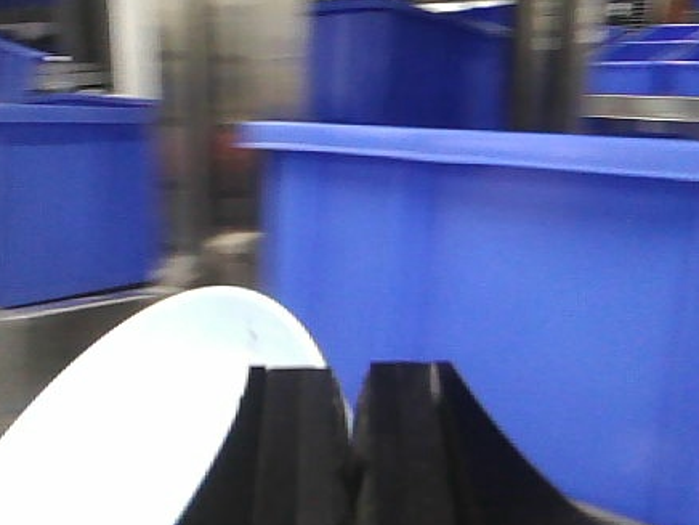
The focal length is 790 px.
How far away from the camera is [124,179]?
68.3 centimetres

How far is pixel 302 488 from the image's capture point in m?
0.088

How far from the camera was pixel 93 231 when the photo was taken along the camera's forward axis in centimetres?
66.1

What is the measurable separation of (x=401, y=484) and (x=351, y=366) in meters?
0.372

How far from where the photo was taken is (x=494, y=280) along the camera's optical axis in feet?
1.280

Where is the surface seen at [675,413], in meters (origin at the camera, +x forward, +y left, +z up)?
(0.344, -0.138, -0.063)

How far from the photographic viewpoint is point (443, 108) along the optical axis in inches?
38.93

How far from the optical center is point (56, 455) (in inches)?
10.56

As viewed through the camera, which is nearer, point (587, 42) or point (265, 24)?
point (265, 24)

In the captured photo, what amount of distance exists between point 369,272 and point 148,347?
0.188 meters

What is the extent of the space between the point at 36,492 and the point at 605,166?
248 mm

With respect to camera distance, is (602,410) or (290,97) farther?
(290,97)

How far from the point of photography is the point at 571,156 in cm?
34.0

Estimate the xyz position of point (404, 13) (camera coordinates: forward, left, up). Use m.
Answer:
(0.916, -0.065, 0.294)

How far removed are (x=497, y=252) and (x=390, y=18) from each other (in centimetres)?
59.7

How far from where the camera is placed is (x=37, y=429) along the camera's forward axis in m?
0.269

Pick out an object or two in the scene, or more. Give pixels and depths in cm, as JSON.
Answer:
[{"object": "tall blue bin", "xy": [571, 326], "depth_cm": 36.7}, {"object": "steel shelf lip", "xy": [10, 342], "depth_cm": 59.1}, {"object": "plate", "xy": [121, 471], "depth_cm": 26.8}]

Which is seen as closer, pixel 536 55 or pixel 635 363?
pixel 635 363
